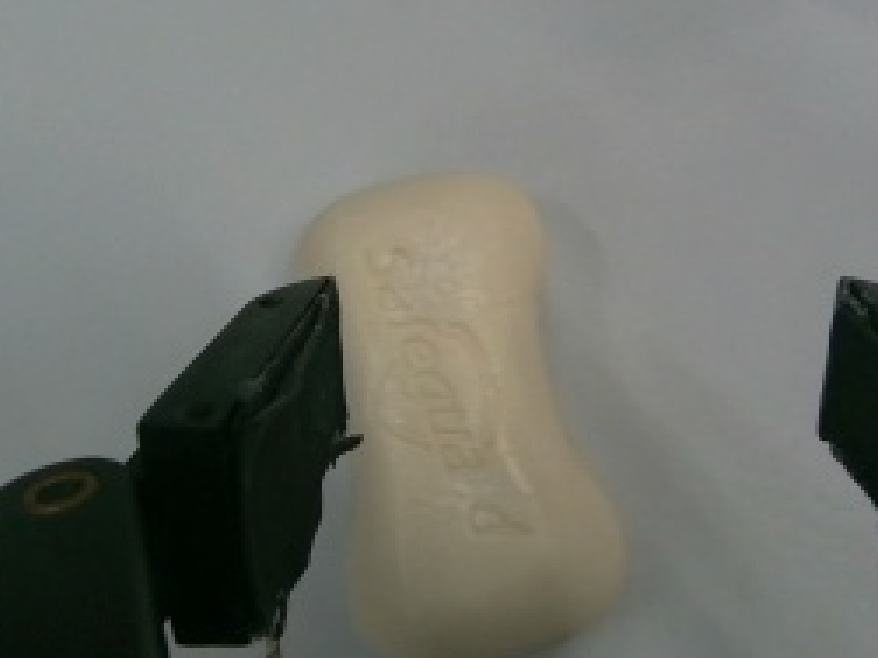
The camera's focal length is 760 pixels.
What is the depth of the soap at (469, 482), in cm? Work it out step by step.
True size ≈ 8.8 cm
Endpoints: (409, 181), (504, 655)
Apparent size = √((504 − 409)² + (655 − 181)²) = 483 px
Depth = focal length × true size ÷ apparent size = 760 × 8.8 ÷ 483 = 13.8 cm
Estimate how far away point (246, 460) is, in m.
0.07
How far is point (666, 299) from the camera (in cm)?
17.1
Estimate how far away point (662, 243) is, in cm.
17.5
